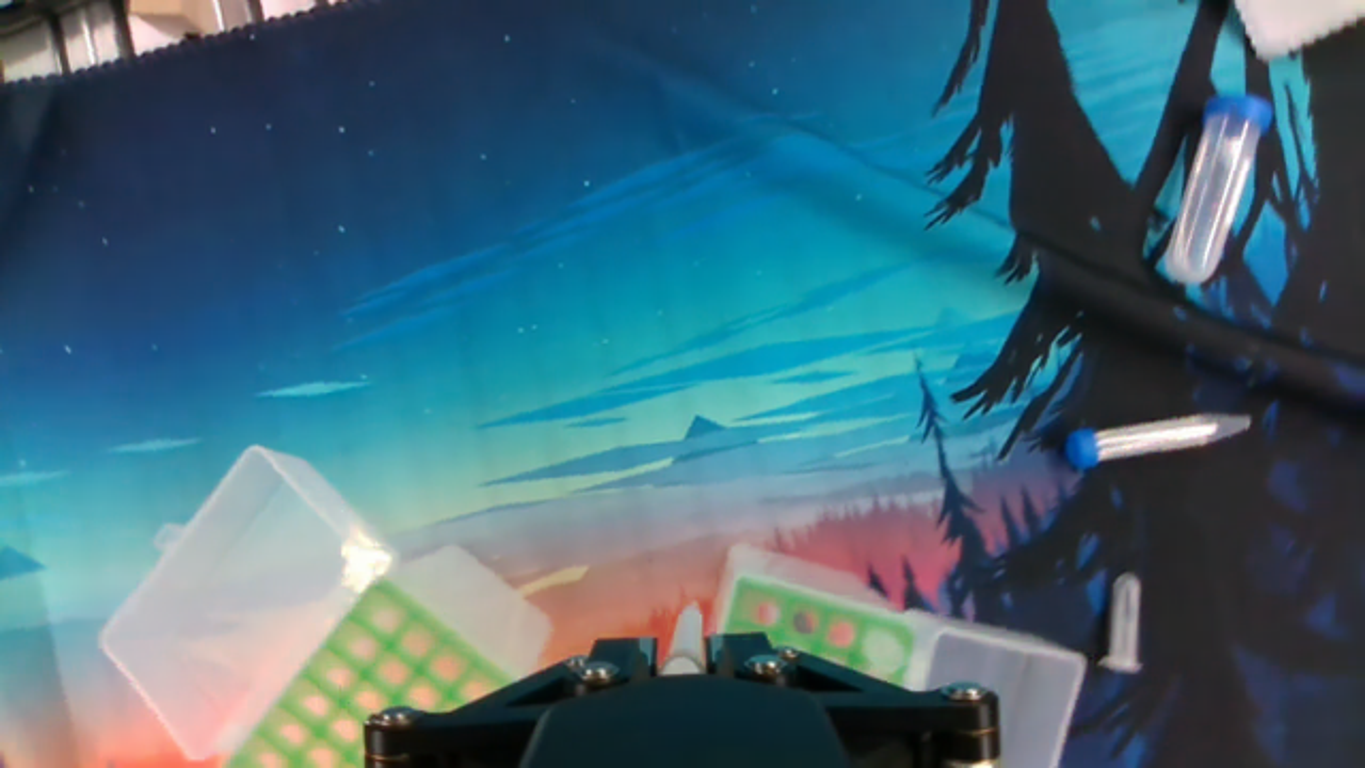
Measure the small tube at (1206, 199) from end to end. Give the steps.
True size ≈ 10.7 cm
Edges: (1178, 279), (1244, 97)
Apparent size = sqrt((1244 - 1178)^2 + (279 - 97)^2) = 194 px
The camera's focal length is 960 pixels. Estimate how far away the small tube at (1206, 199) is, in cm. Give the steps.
Depth = focal length * true size / apparent size = 960 * 10.7 / 194 = 52.9 cm
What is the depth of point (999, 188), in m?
0.57
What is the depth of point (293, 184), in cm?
57.5
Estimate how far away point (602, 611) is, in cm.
57.4
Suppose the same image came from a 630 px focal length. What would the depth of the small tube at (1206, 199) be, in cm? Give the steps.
Depth = focal length * true size / apparent size = 630 * 10.7 / 194 = 34.7 cm
